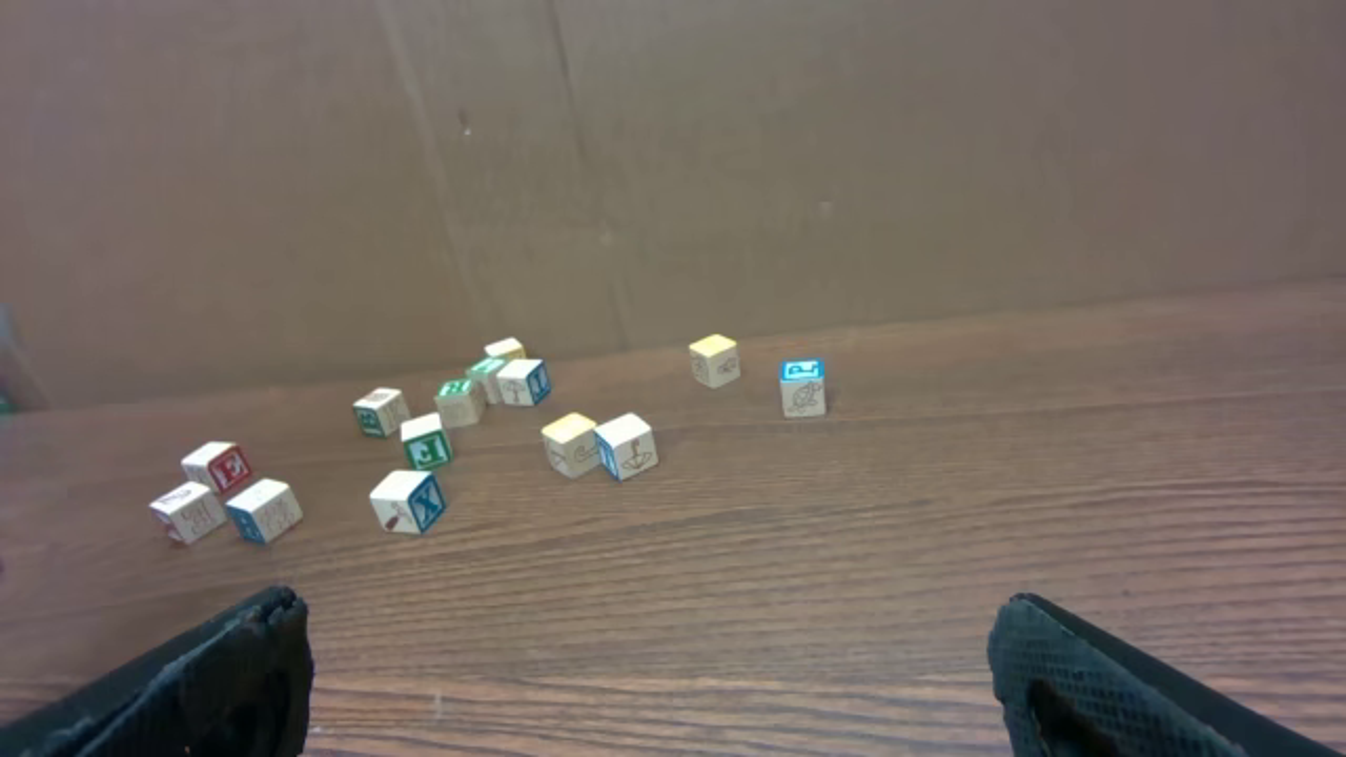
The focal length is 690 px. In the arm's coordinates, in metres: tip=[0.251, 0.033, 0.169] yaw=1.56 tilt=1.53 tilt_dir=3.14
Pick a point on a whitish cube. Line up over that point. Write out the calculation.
Whitish cube: at (627, 453)
Spot straight below the gripper: below the picture
Offset right in the picture ≈ -0.058 m
Offset up in the picture ≈ 0.310 m
Picture right, in the arm's axes = (cos(yaw), sin(yaw)) = (cos(1.56), sin(1.56)) = (0.011, 1.000)
Picture up, in the arm's axes = (-sin(yaw), cos(yaw)) = (-1.000, 0.011)
Move = offset right × picture right + offset up × picture up = -0.058 × (0.011, 1.000) + 0.310 × (-1.000, 0.011) = (-0.311, -0.055) m
New position = tip + move = (0.251, 0.033) + (-0.311, -0.055) = (-0.060, -0.022) m
Distance to move = √((-0.311)² + (-0.055)²) = 0.316 m
Lined up to begin with (within 0.02 m)? 0.316 ≥ 0.02, so no
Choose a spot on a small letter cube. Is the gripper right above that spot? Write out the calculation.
Small letter cube: at (802, 371)
Spot straight below the gripper: below the picture
Offset right in the picture ≈ 0.067 m
Offset up in the picture ≈ 0.364 m
Picture right, in the arm's axes = (cos(yaw), sin(yaw)) = (cos(1.56), sin(1.56)) = (0.011, 1.000)
Picture up, in the arm's axes = (-sin(yaw), cos(yaw)) = (-1.000, 0.011)
Move = offset right × picture right + offset up × picture up = 0.067 × (0.011, 1.000) + 0.364 × (-1.000, 0.011) = (-0.363, 0.071) m
New position = tip + move = (0.251, 0.033) + (-0.363, 0.071) = (-0.112, 0.104) m
Distance to move = √((-0.363)² + 0.071²) = 0.370 m
Lined up (within 0.02 m)? 0.370 ≥ 0.02, so no
